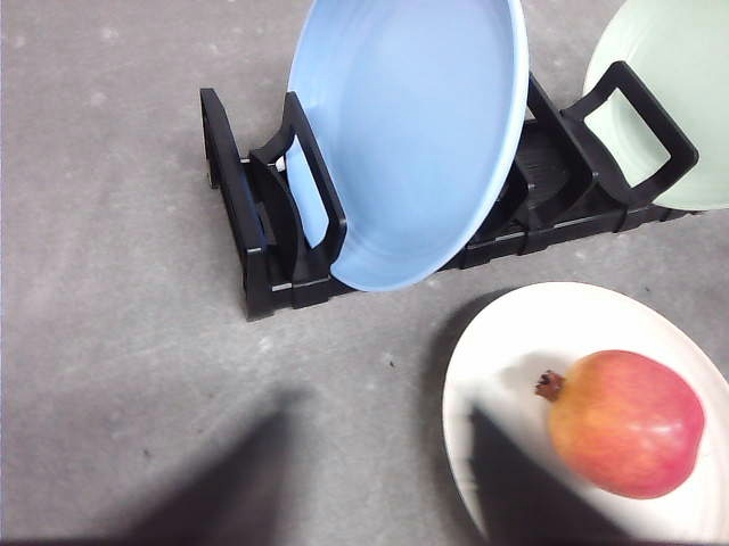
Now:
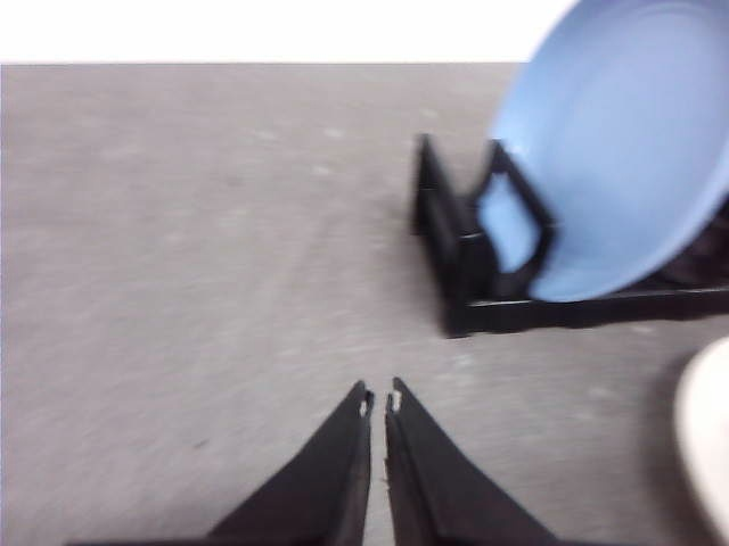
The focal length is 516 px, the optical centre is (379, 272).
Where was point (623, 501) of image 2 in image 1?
[395, 463]
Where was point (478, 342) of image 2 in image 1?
[280, 322]
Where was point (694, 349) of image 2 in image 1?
[469, 299]
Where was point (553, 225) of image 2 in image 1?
[337, 221]
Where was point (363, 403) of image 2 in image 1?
on the gripper
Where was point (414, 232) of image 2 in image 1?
[212, 186]
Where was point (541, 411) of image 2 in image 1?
[334, 388]
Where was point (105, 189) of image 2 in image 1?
out of view
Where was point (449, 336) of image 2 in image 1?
[250, 318]
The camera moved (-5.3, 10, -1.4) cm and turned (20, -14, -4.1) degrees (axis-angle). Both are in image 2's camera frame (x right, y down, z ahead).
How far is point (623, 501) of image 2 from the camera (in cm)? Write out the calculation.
In image 1: (395, 463)
Lens distortion: small
With the camera's turn undone = (395, 463) rotated by (-20, 14, 4.1) degrees = (520, 731)
Shift in y = 731 - 501 = 230 px
Pixels from centre = 731 - 272 = 459 px
Depth = (focal length * move down - pixels from centre * move ahead) / shift = (516 * 10 - 459 * (-1.4)) / 230 = (5160 - (-642.6)) / 230 = 5802.6 / 230 = 25.2 cm
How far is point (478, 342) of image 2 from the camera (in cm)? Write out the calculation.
In image 1: (280, 322)
Lens distortion: small
With the camera's turn undone = (280, 322) rotated by (-20, 14, 4.1) degrees = (395, 513)
Shift in y = 513 - 342 = 171 px
Pixels from centre = 513 - 272 = 241 px
Depth = (focal length * move down - pixels from centre * move ahead) / shift = (516 * 10 - 241 * (-1.4)) / 171 = (5160 - (-337.4)) / 171 = 5497.4 / 171 = 32.1 cm
